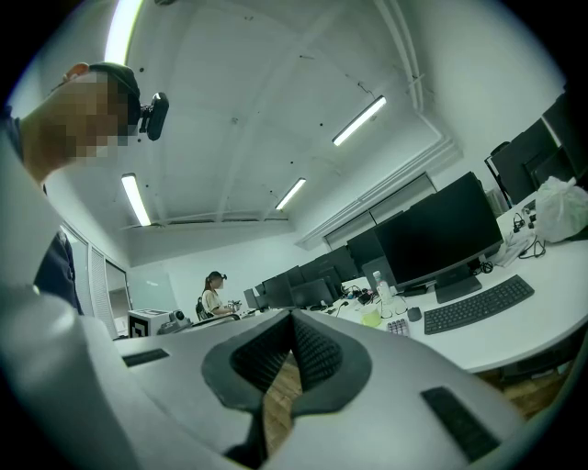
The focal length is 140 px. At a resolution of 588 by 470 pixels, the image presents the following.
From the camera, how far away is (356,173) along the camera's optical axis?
10.545ft

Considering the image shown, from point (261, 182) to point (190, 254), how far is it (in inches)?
100.05

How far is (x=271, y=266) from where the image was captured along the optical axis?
4050 mm

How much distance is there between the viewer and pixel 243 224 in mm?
4231

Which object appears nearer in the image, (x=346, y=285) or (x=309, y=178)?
(x=346, y=285)

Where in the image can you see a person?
[216,295]

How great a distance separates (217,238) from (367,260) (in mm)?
3710

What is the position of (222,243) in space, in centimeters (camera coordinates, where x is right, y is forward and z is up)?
(-196.7, 359.6, -14.9)

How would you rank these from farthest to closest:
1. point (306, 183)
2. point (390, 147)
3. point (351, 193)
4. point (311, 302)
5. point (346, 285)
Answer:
point (306, 183)
point (351, 193)
point (390, 147)
point (346, 285)
point (311, 302)

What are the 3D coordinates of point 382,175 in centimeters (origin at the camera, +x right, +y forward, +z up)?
(206.6, 276.6, 146.2)

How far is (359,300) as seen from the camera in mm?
857

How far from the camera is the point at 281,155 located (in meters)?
2.752

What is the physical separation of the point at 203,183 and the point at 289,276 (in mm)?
2673

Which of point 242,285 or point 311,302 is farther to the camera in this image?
point 242,285

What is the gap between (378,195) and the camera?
9.906 feet

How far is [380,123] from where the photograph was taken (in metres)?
2.412

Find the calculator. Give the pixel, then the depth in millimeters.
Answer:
[398,327], 420 millimeters

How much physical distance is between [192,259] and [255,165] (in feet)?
8.836

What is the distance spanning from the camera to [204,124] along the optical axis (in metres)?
1.554
